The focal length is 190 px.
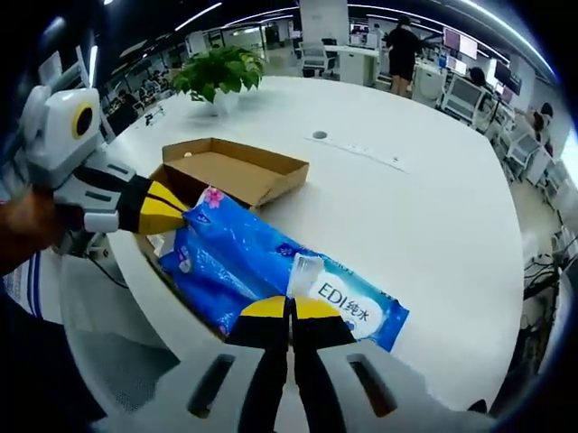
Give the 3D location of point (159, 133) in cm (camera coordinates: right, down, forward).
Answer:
(-64.8, -39.9, 72.1)

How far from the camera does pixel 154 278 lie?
0.290 meters

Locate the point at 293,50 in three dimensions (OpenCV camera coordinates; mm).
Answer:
(83, -4100, 3496)

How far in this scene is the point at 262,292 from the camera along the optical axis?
0.382 ft

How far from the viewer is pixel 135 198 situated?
115mm

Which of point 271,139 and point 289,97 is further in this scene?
point 289,97

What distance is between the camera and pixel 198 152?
1.442 ft

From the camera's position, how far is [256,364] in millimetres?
50

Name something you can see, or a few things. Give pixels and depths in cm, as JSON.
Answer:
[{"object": "box", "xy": [237, 170], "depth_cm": 37.3}, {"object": "pack", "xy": [271, 271], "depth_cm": 12.0}]

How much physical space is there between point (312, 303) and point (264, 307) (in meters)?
0.026

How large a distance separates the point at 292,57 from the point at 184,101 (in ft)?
13.731

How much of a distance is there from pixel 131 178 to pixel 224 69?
0.602 meters

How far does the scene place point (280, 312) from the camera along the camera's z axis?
0.286ft

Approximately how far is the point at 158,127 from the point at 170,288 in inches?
36.69

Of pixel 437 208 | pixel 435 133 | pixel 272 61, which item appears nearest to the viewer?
pixel 437 208

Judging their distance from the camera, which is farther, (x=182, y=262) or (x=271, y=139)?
(x=271, y=139)

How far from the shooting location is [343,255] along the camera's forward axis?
0.285 meters

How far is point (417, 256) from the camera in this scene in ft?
0.863
